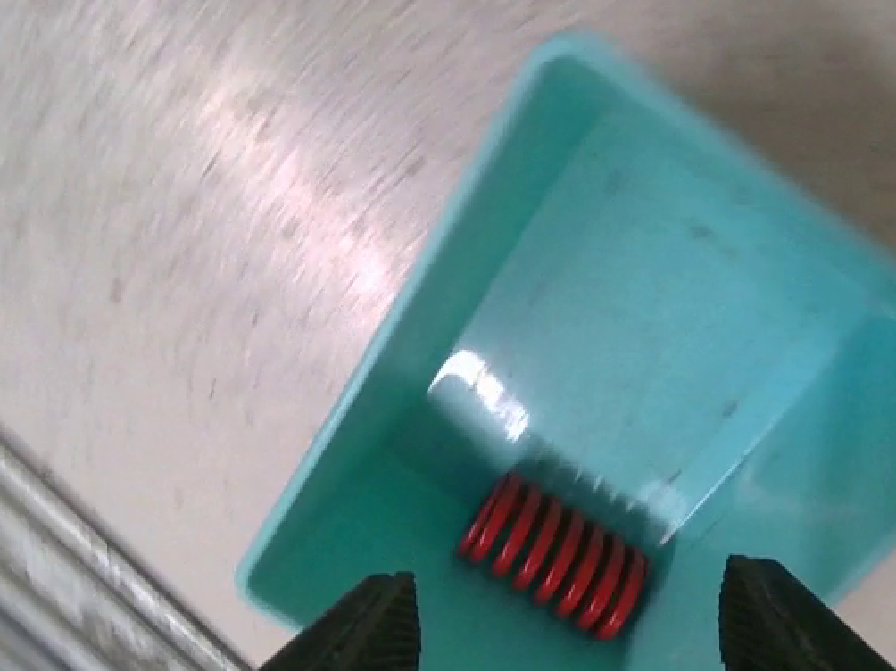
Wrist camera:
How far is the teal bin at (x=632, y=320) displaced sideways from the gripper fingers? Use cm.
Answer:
2.0 cm right.
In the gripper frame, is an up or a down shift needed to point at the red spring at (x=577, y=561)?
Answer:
Down.
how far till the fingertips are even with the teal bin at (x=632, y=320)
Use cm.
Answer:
Roughly 11.0 cm.
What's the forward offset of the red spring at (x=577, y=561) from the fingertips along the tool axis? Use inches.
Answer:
Roughly 3.2 in.
